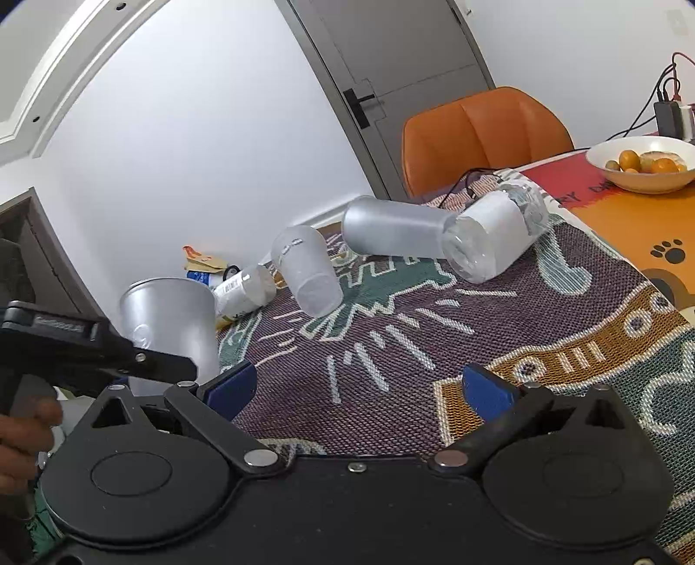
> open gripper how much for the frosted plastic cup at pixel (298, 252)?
The frosted plastic cup at pixel (298, 252) is approximately 6.1 centimetres in width.
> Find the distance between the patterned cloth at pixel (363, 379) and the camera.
The patterned cloth at pixel (363, 379) is at a depth of 25.5 centimetres.
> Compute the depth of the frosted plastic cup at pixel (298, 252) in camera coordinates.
The z-distance from the camera to the frosted plastic cup at pixel (298, 252) is 41.1 centimetres.
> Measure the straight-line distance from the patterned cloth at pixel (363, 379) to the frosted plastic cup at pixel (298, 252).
The distance of the patterned cloth at pixel (363, 379) from the frosted plastic cup at pixel (298, 252) is about 21.3 centimetres.
